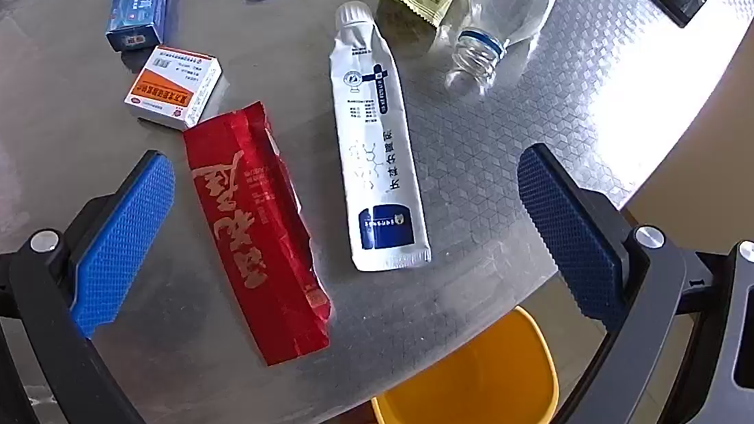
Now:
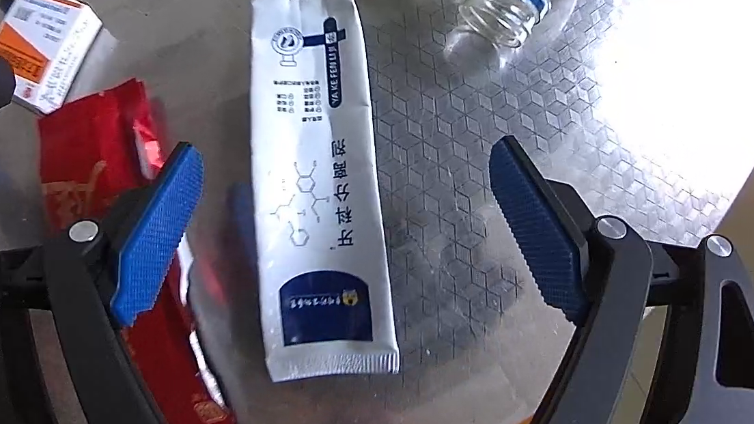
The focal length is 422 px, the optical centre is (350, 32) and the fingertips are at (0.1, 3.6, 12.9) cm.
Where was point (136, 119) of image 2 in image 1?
[265, 126]
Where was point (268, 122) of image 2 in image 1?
[346, 123]
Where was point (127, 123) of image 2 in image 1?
[255, 129]
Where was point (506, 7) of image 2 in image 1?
[479, 53]
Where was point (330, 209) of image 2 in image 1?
[384, 169]
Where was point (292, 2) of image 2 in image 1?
[354, 56]
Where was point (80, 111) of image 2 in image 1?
[218, 124]
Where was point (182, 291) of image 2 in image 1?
[302, 220]
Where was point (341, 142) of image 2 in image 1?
[388, 131]
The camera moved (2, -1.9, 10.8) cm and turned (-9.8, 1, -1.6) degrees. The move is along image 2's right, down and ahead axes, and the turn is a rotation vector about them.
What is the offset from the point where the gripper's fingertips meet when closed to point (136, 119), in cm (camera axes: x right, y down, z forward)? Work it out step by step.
Match in image 1: (265, 126)
Lens distortion: too large to triangulate
Estimated depth: about 13.4 cm
Right of the camera: about -7.6 cm
Down from the camera: about 3.1 cm
Offset = (right, down, depth) - fingertips = (-7.6, 3.1, 13.4) - (0.1, 3.6, 12.9) = (-7.7, -0.5, 0.5) cm
Between the fingers? no
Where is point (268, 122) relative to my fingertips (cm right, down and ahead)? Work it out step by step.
Match in image 1: (346, 123)
Lens distortion: small
Corrected for the turn = (346, 123) rotated by (9.8, -1, 1.6) degrees = (337, 49)
Shift in y = 49 - 122 = -73 px
Pixels from centre = 49 - 32 = 17 px
Depth = (focal length * move down - pixels from centre * move ahead) / shift = (422 * (-1.9) - 17 * 10.8) / (-73) = (-801.8 - 183.6) / (-73) = -985.4 / (-73) = 13.5 cm
Right of the camera = (x - centre x) * depth / focal length = (268 - 350) * 13.5 / 422 = -2.6 cm
Down from the camera = (y - centre y) * depth / focal length = (122 - 32) * 13.5 / 422 = 2.9 cm
Offset = (right, down, depth) - fingertips = (-2.6, 2.9, 13.5) - (0.1, 3.6, 12.9) = (-2.7, -0.7, 0.6) cm
Between the fingers? maybe
